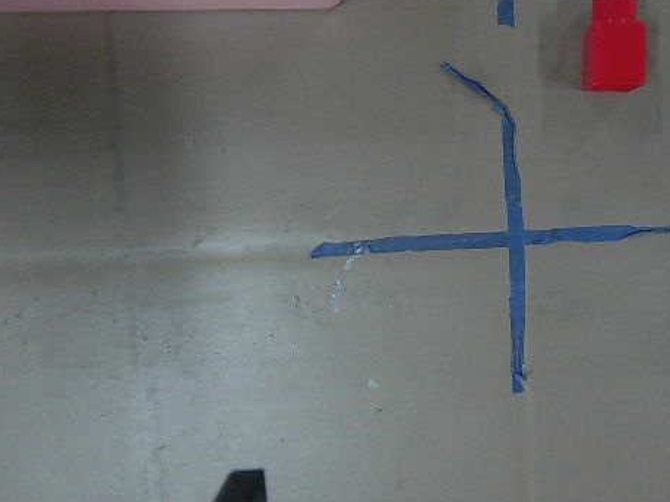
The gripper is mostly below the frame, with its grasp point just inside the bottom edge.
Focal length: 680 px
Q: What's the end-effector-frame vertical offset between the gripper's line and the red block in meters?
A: up by 0.148 metres
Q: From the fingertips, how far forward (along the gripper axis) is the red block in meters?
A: 0.255 metres
